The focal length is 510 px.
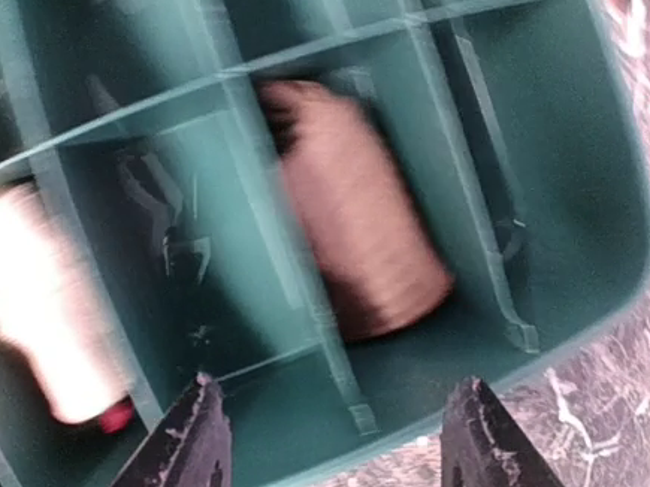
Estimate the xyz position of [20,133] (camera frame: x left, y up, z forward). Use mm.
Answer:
(128, 45, 185)

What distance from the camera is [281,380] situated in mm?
203

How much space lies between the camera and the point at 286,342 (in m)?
0.218

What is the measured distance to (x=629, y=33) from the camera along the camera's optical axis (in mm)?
243

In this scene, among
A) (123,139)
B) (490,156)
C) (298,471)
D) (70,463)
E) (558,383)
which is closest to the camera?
(298,471)

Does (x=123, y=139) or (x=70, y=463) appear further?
(x=123, y=139)

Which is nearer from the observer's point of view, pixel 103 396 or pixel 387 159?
pixel 103 396

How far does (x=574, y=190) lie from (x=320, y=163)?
0.105m

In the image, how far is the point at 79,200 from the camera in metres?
0.146

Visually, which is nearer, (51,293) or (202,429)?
(202,429)

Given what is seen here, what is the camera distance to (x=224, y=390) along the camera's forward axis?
208 millimetres

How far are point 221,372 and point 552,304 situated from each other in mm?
138

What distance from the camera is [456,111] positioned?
8.76 inches

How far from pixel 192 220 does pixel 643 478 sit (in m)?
0.338

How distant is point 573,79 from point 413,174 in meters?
0.072

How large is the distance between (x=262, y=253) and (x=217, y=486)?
0.144 m

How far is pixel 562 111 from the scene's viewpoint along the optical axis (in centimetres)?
18.0

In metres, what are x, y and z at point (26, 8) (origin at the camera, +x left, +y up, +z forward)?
(0.115, 0.089, 0.158)

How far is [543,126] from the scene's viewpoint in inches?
7.67

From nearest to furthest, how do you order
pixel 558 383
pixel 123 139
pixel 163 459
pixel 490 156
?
pixel 163 459, pixel 123 139, pixel 490 156, pixel 558 383

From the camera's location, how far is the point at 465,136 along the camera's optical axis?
0.224 metres

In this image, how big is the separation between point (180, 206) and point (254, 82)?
65 millimetres

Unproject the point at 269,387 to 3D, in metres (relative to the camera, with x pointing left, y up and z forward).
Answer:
(0.022, -0.058, 0.200)
